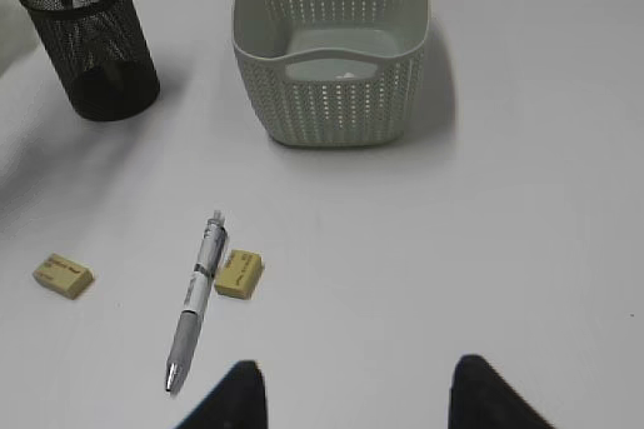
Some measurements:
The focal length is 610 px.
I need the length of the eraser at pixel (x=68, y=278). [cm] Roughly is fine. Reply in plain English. Roughly 3 cm.
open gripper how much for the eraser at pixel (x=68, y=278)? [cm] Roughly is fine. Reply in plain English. Probably around 2 cm.
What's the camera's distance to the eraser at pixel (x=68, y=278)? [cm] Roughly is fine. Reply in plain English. The camera is 41 cm from the eraser at pixel (x=68, y=278).
